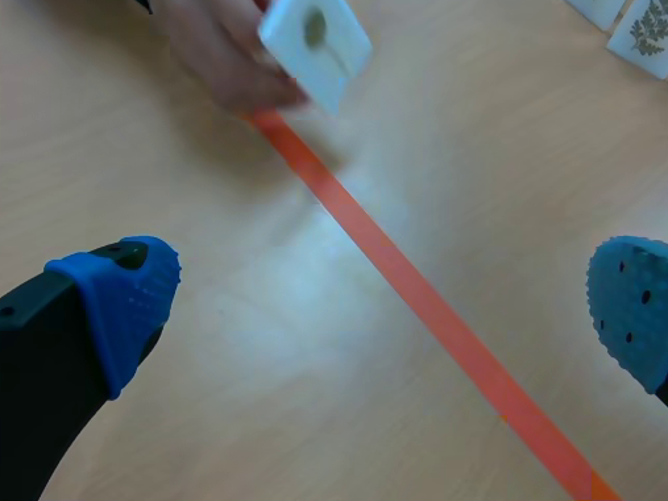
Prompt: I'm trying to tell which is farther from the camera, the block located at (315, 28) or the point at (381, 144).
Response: point at (381, 144)

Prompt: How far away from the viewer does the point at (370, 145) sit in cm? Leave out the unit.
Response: 36.2

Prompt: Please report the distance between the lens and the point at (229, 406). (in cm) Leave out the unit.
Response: 27.2

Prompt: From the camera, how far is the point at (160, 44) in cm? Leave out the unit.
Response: 40.3

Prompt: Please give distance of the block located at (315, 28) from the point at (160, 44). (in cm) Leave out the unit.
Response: 17.7

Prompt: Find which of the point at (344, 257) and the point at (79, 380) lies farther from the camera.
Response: point at (344, 257)

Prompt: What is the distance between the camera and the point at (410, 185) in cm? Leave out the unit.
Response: 34.7

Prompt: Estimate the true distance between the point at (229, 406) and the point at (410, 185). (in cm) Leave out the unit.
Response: 18.0

